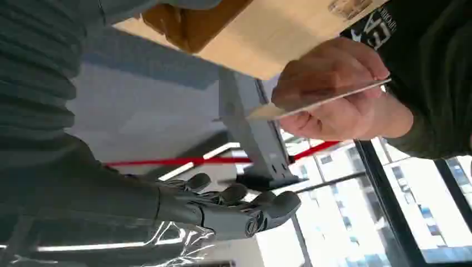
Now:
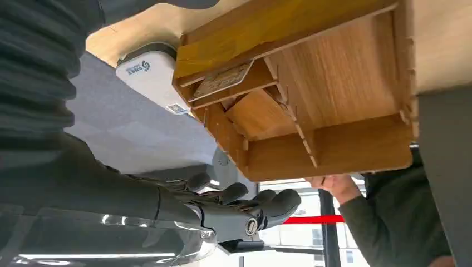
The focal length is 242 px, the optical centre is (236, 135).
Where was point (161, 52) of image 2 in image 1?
out of view
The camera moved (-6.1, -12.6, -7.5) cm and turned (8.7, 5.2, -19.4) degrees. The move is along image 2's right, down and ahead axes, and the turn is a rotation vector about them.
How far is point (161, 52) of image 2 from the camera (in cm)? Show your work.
Match in image 1: out of view, so can't triangulate
Estimated depth ~ 27.7 cm
